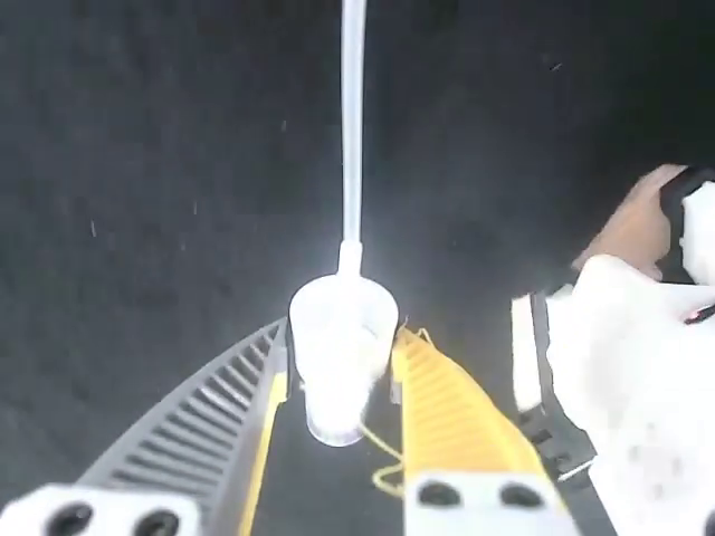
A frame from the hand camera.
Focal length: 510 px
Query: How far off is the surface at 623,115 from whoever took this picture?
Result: 161 millimetres.
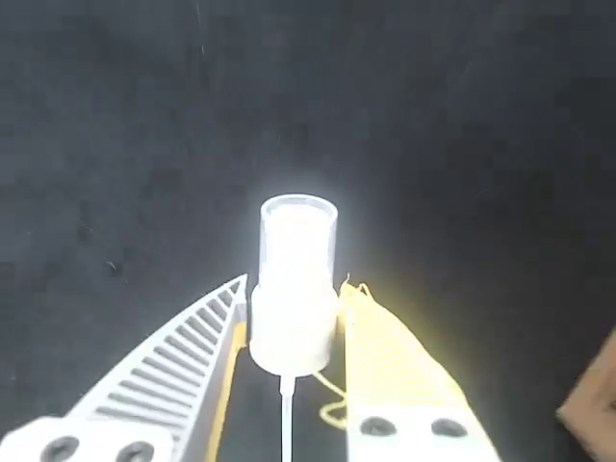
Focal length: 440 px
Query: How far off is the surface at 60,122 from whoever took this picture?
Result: 214 millimetres.
